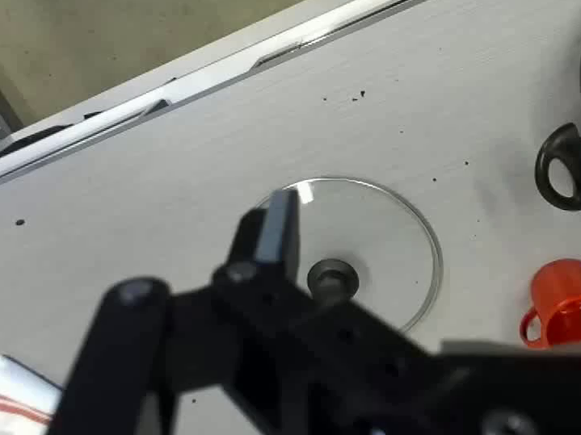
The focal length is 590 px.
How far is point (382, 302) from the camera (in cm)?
73.4
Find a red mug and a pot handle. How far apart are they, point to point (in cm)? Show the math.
Red mug: pixel (578, 311), depth ≈ 66.4 cm
Pot handle: pixel (563, 147), depth ≈ 53.3 cm
Difference across the image ≈ 19.5 cm
Depth difference = 66.4 − 53.3 = 13.1 cm
Straight-line distance = √(difference across the image² + depth difference²) = √(19.5² + 13.1²) = 23.5 cm
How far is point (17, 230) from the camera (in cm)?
74.2
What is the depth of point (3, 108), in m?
1.70
